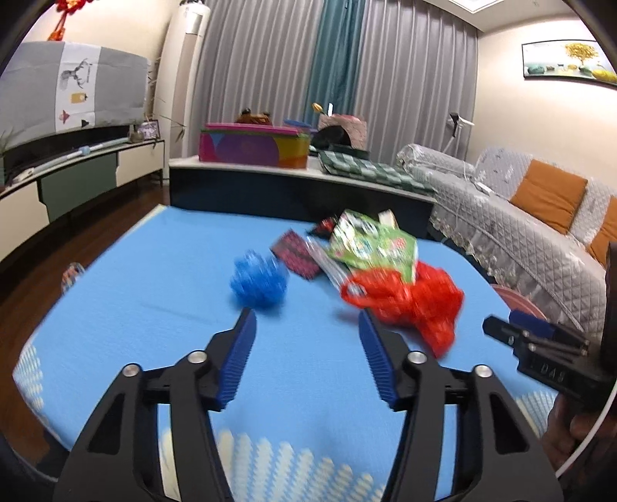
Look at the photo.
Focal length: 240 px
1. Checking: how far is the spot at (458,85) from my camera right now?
168.5cm
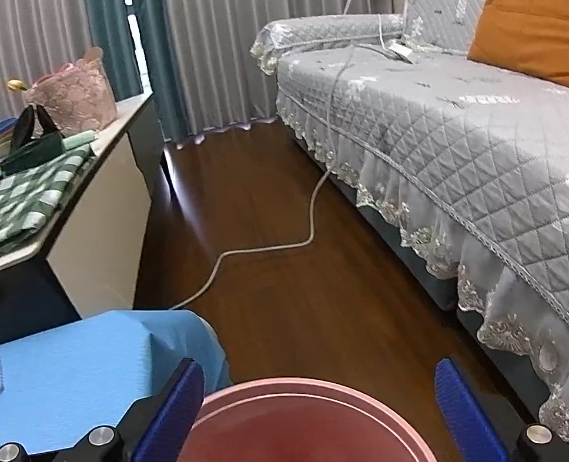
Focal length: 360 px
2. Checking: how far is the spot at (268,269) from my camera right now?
87.6cm
